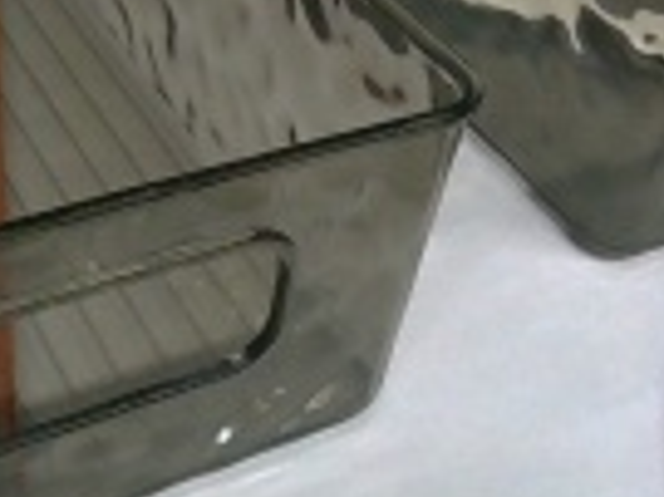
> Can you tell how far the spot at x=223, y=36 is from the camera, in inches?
It's 9.6 in away.
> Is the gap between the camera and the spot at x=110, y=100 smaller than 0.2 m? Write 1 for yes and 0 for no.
0
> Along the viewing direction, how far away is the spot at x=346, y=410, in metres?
0.214 m, roughly.
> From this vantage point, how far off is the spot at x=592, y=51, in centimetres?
Depth: 24.9 cm.
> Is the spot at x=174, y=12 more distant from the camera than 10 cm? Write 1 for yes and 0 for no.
1
